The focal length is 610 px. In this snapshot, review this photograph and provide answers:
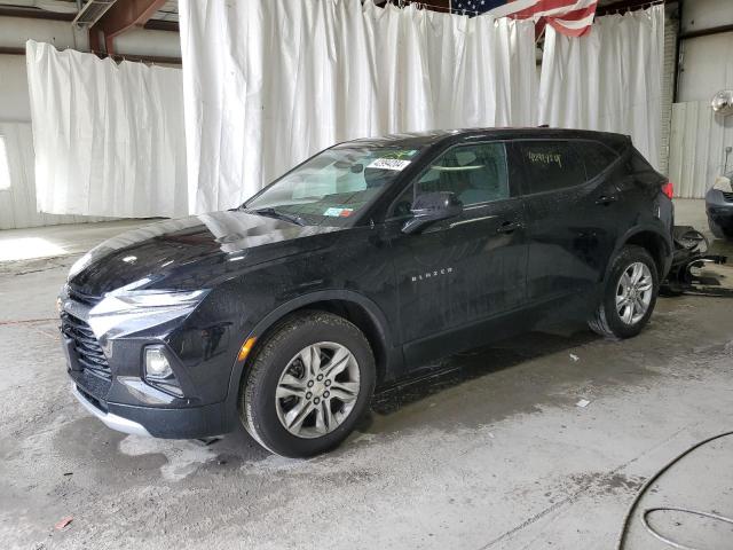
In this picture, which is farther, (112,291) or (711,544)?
(112,291)

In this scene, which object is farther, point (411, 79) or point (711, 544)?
point (411, 79)

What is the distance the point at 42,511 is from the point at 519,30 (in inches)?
297

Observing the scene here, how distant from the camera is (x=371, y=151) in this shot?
12.5ft

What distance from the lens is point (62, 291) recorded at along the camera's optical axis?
3109 mm

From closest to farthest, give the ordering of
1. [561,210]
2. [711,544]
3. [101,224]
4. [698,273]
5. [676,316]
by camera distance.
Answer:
[711,544]
[561,210]
[676,316]
[698,273]
[101,224]

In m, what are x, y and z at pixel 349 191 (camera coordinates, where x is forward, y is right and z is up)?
(3.46, -0.09, 0.47)

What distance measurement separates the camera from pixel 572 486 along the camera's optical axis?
2664mm

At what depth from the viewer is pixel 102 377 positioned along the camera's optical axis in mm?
2783

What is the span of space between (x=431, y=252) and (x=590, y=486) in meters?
1.35

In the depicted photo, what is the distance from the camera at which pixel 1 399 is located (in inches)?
151

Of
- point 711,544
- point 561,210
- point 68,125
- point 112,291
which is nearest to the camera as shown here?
point 711,544

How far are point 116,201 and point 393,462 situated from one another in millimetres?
10288

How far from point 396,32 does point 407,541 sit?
5.83 metres

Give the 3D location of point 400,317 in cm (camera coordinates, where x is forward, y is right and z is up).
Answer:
(317, 17, -22)

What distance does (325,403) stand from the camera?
294 centimetres

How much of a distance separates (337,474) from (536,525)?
91 centimetres

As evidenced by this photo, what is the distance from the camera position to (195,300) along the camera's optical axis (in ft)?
8.39

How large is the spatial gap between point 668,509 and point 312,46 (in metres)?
5.23

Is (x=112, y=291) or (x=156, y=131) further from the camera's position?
(x=156, y=131)

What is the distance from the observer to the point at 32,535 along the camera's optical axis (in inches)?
96.3

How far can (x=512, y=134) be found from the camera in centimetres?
385

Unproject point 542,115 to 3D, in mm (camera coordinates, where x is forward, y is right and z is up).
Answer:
(8547, 2450, 2226)
